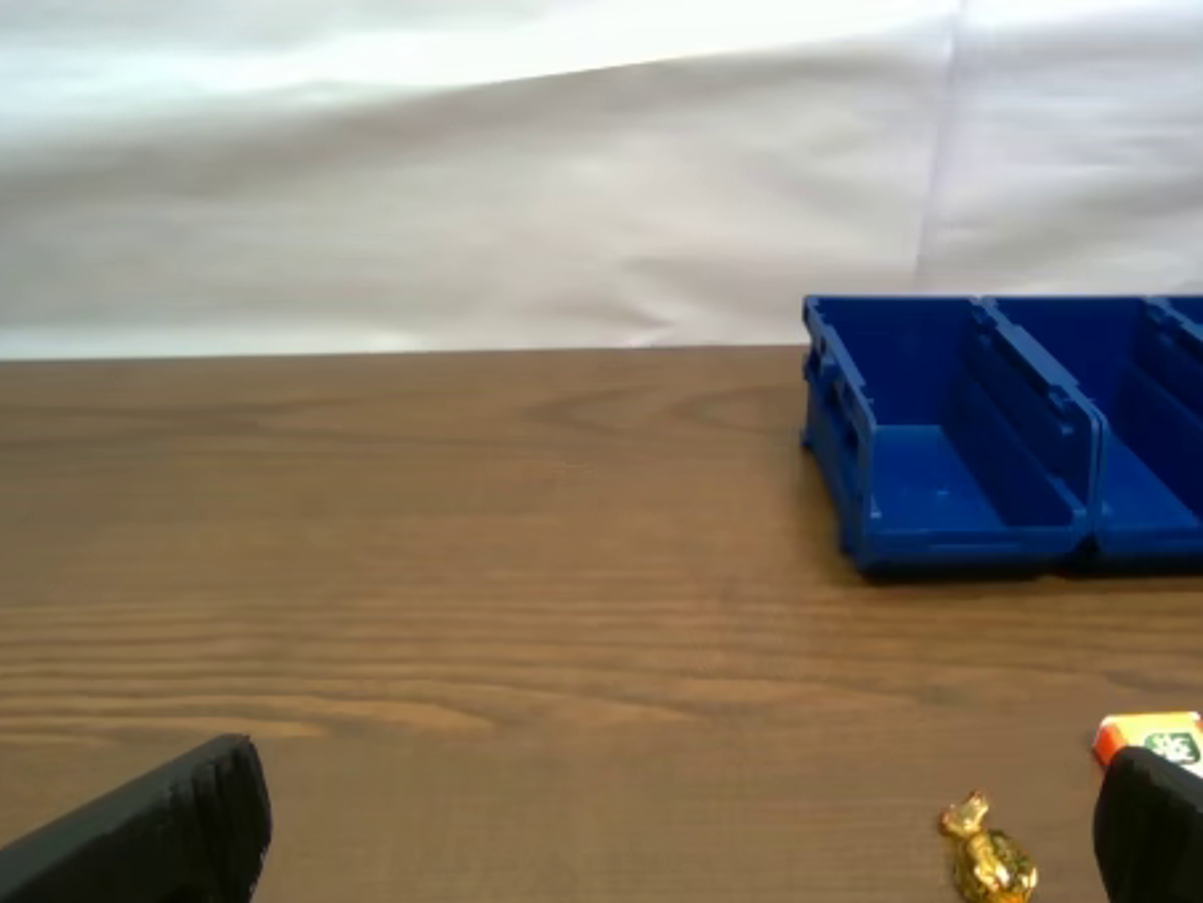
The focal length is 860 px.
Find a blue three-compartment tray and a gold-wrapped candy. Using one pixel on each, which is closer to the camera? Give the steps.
Blue three-compartment tray: at (1180, 426), depth: about 44.4 cm
Gold-wrapped candy: at (991, 861), depth: about 26.0 cm
Compare the depths: 26.0 < 44.4
Closer: gold-wrapped candy
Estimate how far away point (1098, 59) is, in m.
0.520
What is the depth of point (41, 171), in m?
0.528
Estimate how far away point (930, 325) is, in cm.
47.2
